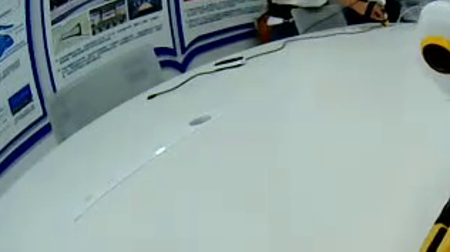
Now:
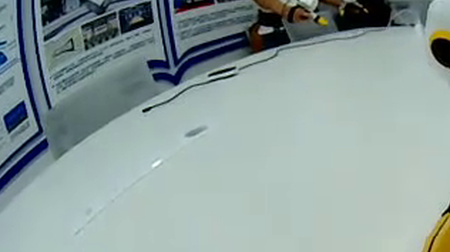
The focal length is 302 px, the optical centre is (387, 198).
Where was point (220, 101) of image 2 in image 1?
[225, 91]
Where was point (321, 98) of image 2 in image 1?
[327, 92]
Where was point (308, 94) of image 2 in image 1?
[314, 88]
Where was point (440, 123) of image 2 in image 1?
[446, 122]
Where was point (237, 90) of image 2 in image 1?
[242, 81]
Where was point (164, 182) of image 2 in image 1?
[167, 171]
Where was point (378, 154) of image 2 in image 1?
[383, 151]
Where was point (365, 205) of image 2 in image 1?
[368, 202]
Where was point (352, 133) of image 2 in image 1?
[357, 128]
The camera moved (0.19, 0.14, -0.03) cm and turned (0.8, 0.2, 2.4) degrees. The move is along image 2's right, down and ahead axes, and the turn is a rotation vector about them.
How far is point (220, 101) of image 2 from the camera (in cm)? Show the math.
Same point in image 1: (225, 91)
Lens distortion: too large to triangulate
Estimated depth: about 51.6 cm
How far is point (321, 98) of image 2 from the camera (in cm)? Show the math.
Same point in image 1: (327, 92)
Lens distortion: too large to triangulate
Estimated depth: about 45.5 cm
